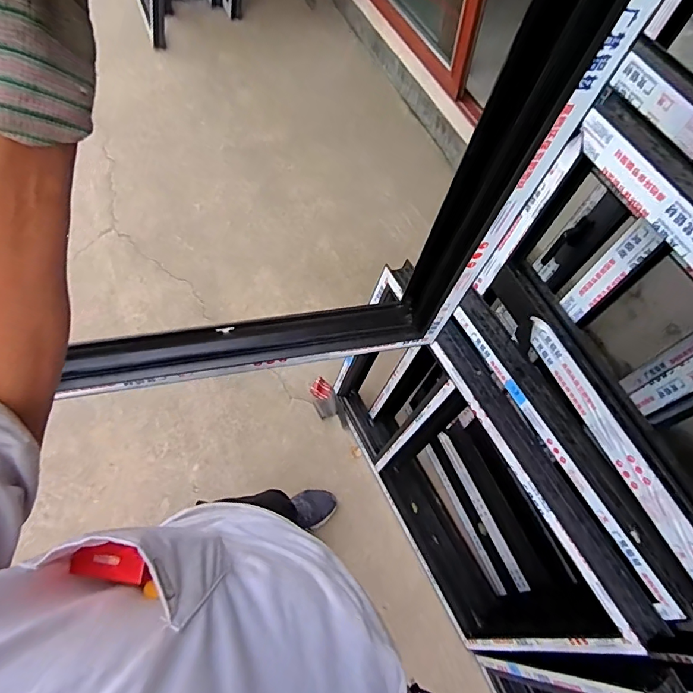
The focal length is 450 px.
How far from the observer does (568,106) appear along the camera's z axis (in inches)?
15.00

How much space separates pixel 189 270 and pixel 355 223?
72.6 cm

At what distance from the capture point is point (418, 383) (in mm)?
1321

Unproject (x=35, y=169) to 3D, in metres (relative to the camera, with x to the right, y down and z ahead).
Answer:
(-0.161, -0.091, 0.232)

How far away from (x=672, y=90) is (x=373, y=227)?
1.306 meters

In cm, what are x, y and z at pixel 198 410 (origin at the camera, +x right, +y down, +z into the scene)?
(-52.4, 22.7, 158.4)

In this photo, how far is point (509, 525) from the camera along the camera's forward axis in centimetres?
129.6

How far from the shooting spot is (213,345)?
2.354 ft

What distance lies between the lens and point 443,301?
66.5 centimetres

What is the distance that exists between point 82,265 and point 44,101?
1.861 meters

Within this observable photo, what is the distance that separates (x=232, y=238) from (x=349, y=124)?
870 millimetres

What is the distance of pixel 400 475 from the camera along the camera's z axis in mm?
1446

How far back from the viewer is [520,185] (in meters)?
0.460

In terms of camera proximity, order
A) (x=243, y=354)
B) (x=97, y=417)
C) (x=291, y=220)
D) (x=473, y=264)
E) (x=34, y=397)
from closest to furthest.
(x=34, y=397), (x=473, y=264), (x=243, y=354), (x=97, y=417), (x=291, y=220)

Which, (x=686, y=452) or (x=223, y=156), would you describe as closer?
(x=686, y=452)

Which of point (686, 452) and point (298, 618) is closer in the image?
point (298, 618)

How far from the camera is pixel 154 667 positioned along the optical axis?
0.734 feet

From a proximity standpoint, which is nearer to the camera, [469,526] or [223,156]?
[469,526]

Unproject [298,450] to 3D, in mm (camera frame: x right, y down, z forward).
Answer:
(-166, 354, 1537)

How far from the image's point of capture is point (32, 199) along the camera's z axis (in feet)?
0.785

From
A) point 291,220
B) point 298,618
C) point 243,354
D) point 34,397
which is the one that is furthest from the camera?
point 291,220

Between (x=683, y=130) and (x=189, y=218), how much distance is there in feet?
5.933

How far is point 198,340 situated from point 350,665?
512 mm
